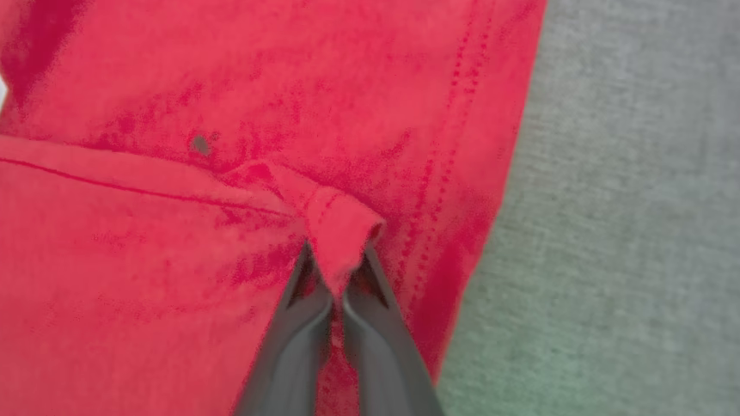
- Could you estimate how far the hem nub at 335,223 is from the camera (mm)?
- I'd say 94 mm.
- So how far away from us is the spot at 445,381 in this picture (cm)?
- Estimated at 9.8 cm.
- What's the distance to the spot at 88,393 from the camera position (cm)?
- It's 10.1 cm away.
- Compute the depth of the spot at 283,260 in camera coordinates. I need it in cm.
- I'd estimate 10.2 cm.
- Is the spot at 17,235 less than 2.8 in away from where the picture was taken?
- No
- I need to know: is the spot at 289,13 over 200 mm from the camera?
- No
